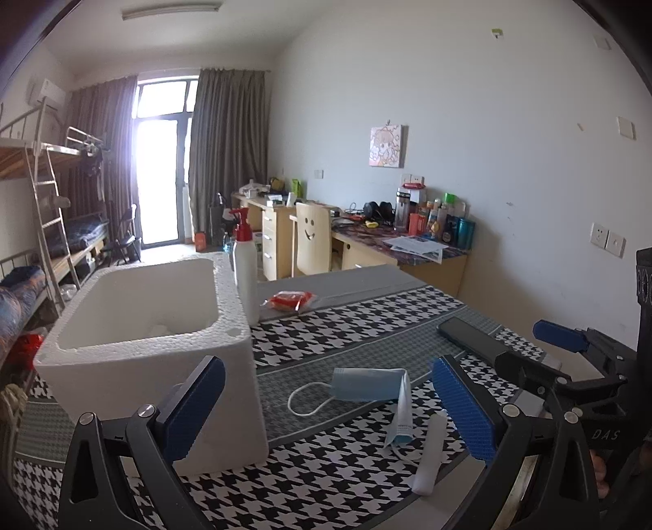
Question: Which lies at a shorter distance from the camera: point column 354, row 292 or point column 488, row 224?
Options: point column 354, row 292 | point column 488, row 224
Answer: point column 354, row 292

Question: Tell me how far into the scene point column 476, row 187 sits, measured from the camera.
Options: 30.2 centimetres | 55.9 centimetres | 103.6 centimetres
Answer: 103.6 centimetres

Question: Quick one: depth of point column 201, row 161?
Options: 294.3 centimetres | 174.3 centimetres
Answer: 294.3 centimetres

Question: What's the range from the camera to point column 482, row 199?
Options: 218.1 centimetres | 102.5 centimetres | 48.1 centimetres | 22.6 centimetres
Answer: 102.5 centimetres

